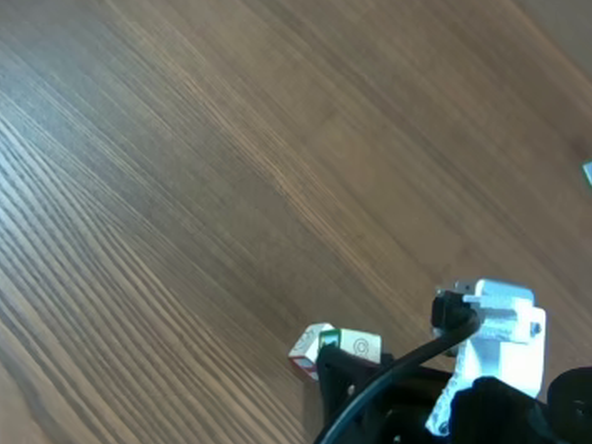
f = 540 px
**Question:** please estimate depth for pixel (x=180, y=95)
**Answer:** Relative to the camera, pixel (x=180, y=95) sits at a depth of 42.3 cm.

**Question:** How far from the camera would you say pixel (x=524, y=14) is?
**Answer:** The range from the camera to pixel (x=524, y=14) is 63.2 cm.

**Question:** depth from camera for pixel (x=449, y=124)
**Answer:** As far as I can tell, pixel (x=449, y=124) is 54.1 cm from the camera.

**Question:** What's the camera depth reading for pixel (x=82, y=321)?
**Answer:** From where the picture was taken, pixel (x=82, y=321) is about 34.7 cm away.

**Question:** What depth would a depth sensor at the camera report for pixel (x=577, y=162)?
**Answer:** The camera sees pixel (x=577, y=162) at a depth of 60.3 cm.

